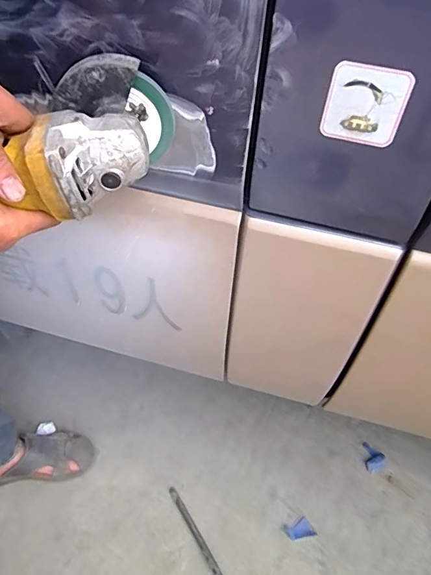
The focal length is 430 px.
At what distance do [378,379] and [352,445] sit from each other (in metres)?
0.237

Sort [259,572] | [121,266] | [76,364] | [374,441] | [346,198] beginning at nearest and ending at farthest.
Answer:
[346,198] < [121,266] < [259,572] < [374,441] < [76,364]

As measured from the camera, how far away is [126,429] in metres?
1.018

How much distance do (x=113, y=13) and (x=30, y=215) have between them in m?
0.173

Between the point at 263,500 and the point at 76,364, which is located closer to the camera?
the point at 263,500

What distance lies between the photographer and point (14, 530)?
34.26 inches

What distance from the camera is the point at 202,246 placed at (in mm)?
499

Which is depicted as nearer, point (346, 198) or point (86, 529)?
point (346, 198)

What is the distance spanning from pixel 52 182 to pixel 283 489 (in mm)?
854

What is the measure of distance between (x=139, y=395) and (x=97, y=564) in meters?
0.359

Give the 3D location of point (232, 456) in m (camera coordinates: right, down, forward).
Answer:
(0.039, 0.383, 0.977)

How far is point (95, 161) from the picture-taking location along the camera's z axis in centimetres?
34.0

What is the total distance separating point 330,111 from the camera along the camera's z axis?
35.3 centimetres

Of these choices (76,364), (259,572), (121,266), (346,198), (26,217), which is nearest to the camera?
(26,217)

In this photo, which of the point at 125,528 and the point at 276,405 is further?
the point at 276,405

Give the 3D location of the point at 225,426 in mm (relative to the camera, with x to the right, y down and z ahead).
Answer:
(24, 327, 1019)

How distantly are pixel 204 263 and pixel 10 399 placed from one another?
762mm

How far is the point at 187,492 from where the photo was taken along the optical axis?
0.924 meters

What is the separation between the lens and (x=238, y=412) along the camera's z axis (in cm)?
105.0

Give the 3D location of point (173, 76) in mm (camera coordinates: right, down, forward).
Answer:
(-36, -181, 369)

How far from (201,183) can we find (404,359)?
2.018 ft

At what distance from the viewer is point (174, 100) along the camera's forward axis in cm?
38.2

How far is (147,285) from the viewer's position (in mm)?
579
